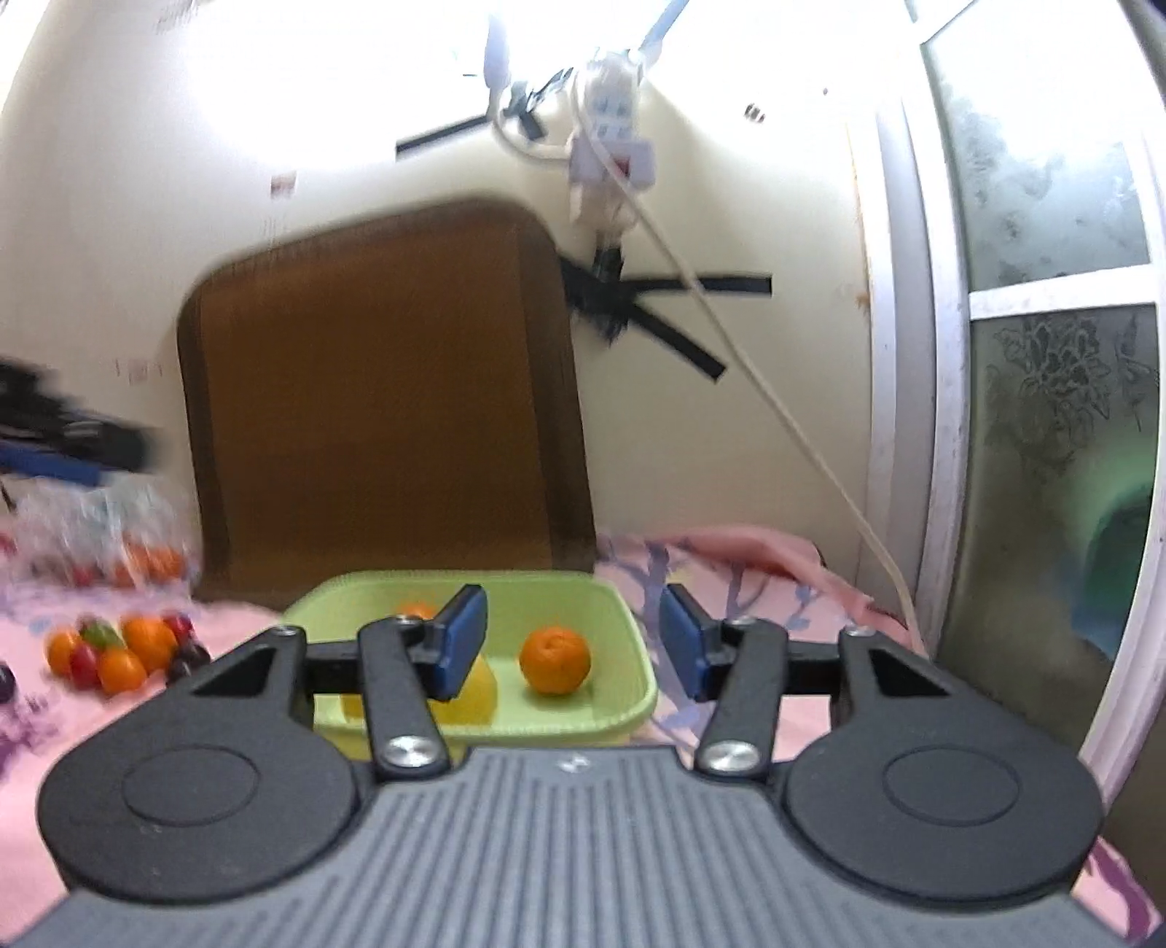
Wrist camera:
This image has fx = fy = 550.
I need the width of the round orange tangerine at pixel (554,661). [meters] The round orange tangerine at pixel (554,661) is roughly 0.04 meters across.
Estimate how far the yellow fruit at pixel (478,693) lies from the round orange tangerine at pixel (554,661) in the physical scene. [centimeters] The round orange tangerine at pixel (554,661) and the yellow fruit at pixel (478,693) sit about 7 centimeters from each other.
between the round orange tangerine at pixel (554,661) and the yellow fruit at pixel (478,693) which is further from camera Comparing how far the round orange tangerine at pixel (554,661) and the yellow fruit at pixel (478,693) are from the camera, the farther is the round orange tangerine.
